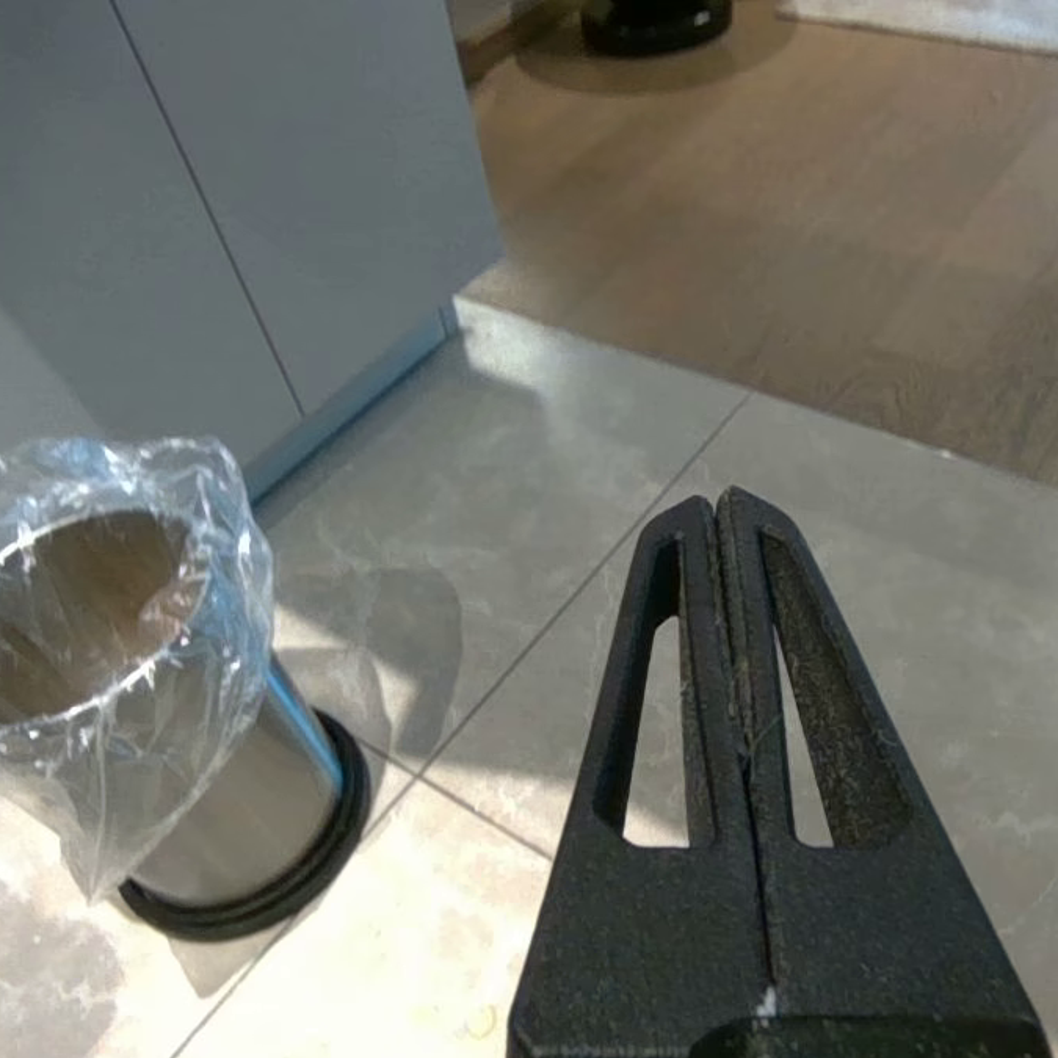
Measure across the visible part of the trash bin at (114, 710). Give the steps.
Physical size ≈ 40.1 cm
Edges: (4, 455), (213, 938)
Size in pixels = √((213 − 4)² + (938 − 455)²) = 526 px
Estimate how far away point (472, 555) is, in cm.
104.3
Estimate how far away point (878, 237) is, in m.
1.339
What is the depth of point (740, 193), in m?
1.441
